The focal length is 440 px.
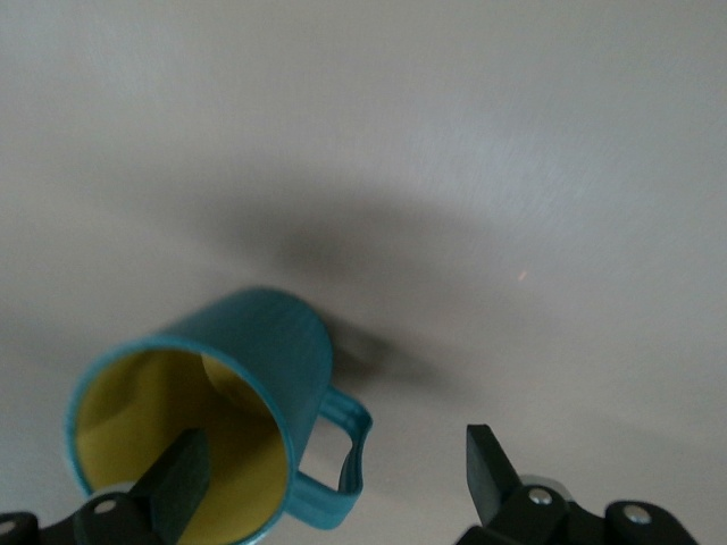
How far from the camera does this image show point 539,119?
20.5 cm

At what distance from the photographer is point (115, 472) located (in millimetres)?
165

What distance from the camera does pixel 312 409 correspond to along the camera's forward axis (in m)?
0.187

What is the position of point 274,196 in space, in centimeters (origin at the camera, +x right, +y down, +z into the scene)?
(-4.7, -4.0, 22.5)

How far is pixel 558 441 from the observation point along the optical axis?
0.231 meters

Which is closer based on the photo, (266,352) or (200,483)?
(200,483)

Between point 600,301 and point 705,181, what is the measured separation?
7.2cm

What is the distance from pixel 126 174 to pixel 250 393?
0.440ft

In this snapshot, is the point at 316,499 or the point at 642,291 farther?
the point at 642,291

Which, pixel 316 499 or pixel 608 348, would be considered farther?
pixel 608 348

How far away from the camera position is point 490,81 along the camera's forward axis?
20.5 cm

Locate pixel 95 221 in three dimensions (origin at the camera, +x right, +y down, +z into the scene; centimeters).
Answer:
(-14.8, -2.9, 23.8)

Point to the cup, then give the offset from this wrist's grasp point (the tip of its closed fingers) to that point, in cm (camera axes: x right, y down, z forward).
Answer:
[216,409], offset (-6.8, 1.1, 6.5)

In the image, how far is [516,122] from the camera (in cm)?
20.7

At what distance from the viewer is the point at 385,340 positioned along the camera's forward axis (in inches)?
9.13

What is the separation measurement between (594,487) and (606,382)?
60 millimetres

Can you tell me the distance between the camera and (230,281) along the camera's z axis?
236 millimetres

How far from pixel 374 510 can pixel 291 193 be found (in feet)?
0.600
